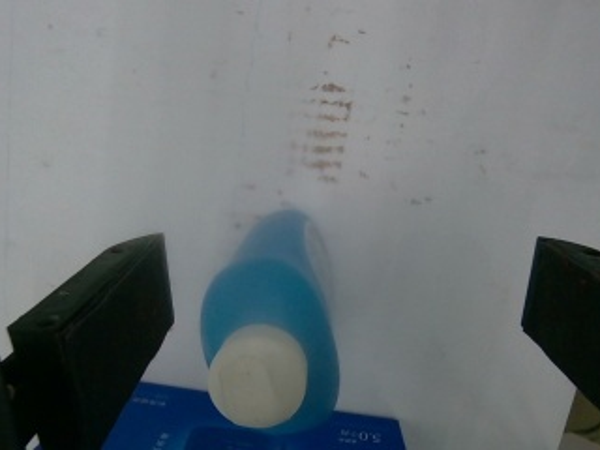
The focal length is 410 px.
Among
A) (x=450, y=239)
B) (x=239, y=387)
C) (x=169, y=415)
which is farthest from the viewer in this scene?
(x=450, y=239)

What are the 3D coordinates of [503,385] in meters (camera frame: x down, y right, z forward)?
(0.132, 0.168, 0.331)

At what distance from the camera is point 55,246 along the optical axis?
12.76 inches

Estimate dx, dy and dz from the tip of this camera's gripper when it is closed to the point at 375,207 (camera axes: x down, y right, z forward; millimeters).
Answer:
(-21, 46, 194)

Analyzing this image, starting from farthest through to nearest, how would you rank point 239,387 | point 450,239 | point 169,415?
point 450,239
point 169,415
point 239,387

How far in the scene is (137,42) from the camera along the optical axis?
0.962 ft

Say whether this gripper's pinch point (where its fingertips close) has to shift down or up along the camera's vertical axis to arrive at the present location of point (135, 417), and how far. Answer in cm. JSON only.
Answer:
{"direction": "down", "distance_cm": 12.4}

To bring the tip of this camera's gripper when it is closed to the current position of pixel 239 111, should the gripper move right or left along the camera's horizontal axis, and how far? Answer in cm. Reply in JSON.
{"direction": "left", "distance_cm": 5.6}

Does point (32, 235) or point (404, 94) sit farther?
point (32, 235)

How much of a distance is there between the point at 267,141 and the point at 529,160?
0.638 feet

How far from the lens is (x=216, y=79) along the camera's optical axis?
0.296 meters

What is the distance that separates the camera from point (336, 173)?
0.305 metres

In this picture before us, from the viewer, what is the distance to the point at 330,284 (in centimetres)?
31.9

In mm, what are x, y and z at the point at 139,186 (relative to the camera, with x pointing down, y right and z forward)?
(-29, -122, 313)

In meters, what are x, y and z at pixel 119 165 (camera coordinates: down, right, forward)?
(-0.045, -0.137, 0.310)

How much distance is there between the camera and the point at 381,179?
0.304m

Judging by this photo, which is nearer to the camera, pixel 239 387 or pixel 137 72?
pixel 239 387

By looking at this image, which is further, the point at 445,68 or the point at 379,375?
the point at 379,375

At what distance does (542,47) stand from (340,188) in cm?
17.3

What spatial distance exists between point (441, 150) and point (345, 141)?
0.071 metres

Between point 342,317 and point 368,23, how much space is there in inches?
8.67

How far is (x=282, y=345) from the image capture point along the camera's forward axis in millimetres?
131

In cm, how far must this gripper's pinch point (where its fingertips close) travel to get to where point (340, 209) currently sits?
19.8

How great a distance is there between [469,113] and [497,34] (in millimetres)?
56

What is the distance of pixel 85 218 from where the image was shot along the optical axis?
319 millimetres

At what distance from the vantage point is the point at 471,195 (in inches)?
11.94

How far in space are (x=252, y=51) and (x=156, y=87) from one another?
0.075 metres
